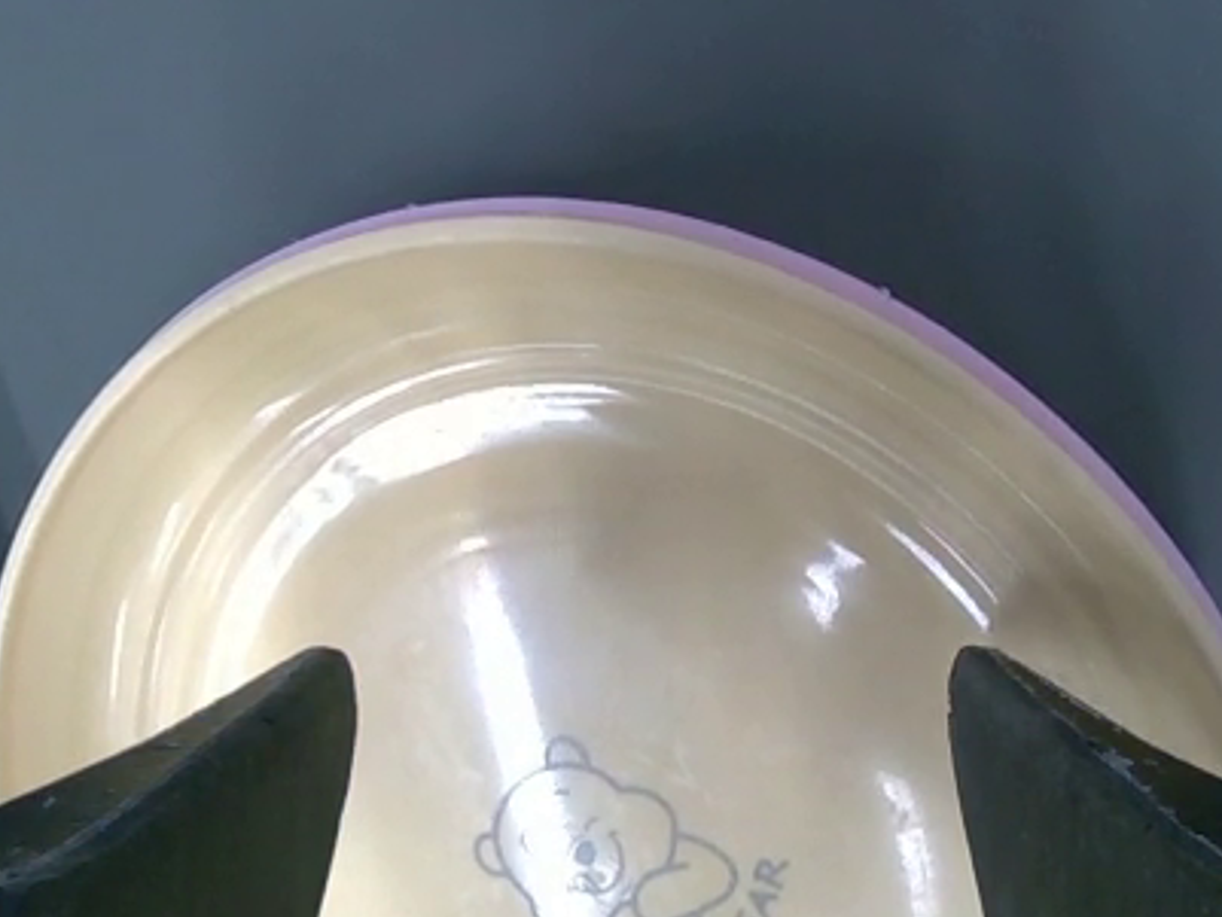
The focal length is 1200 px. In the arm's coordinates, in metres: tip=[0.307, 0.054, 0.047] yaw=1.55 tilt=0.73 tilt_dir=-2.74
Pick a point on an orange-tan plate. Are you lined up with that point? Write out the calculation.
Orange-tan plate: at (650, 516)
Going straight down, the gripper lands at: (699, 628)
Error right in the picture ≈ -0.007 m
Error up in the picture ≈ 0.016 m
Picture right, in the arm's axes = (cos(yaw), sin(yaw)) = (cos(1.55), sin(1.55)) = (0.021, 1.000)
Picture up, in the arm's axes = (-sin(yaw), cos(yaw)) = (-1.000, 0.021)
Move = error right · picture right + error up · picture up = -0.007 · (0.021, 1.000) + 0.016 · (-1.000, 0.021) = (-0.016, -0.007) m
New position = tip + move = (0.307, 0.054) + (-0.016, -0.007) = (0.291, 0.047) m
Distance to move = √((-0.016)² + (-0.007)²) = 0.017 m
Lined up (within 0.02 m)? 0.017 < 0.02, so yes
